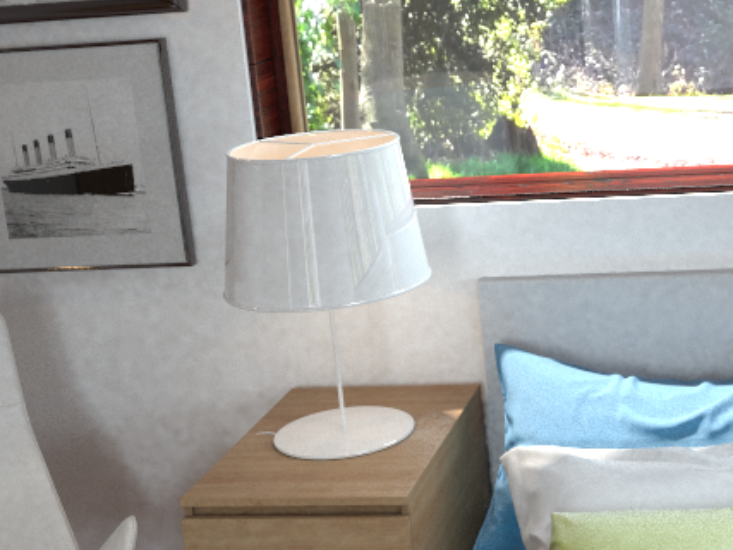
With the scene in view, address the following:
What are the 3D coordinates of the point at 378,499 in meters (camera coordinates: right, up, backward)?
(0.03, -0.39, -2.72)

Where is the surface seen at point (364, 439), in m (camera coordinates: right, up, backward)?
(0.00, -0.32, -2.98)

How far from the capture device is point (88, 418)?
11.8ft

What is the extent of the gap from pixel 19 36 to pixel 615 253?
1389mm

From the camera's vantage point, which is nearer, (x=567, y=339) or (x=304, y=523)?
(x=304, y=523)

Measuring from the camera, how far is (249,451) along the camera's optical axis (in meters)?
3.03

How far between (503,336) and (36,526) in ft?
3.31

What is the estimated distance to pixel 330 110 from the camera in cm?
337

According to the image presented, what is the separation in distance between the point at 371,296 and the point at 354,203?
175 millimetres

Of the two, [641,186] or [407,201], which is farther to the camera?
[641,186]

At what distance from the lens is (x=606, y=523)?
8.31 feet

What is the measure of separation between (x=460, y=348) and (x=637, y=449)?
627 mm

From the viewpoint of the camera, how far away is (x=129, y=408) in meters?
3.54

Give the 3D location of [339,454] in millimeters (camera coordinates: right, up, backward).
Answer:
(-48, -339, -2925)

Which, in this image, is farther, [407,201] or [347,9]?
[347,9]

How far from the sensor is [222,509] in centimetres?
283

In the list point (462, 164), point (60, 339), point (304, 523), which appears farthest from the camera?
point (60, 339)

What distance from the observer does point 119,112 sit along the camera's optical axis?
3321 mm

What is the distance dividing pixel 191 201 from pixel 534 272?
777 millimetres

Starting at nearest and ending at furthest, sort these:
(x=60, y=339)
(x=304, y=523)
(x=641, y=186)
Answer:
(x=304, y=523) < (x=641, y=186) < (x=60, y=339)

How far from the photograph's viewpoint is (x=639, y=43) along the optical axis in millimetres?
3132

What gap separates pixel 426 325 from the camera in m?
3.29

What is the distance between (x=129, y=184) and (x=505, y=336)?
89cm
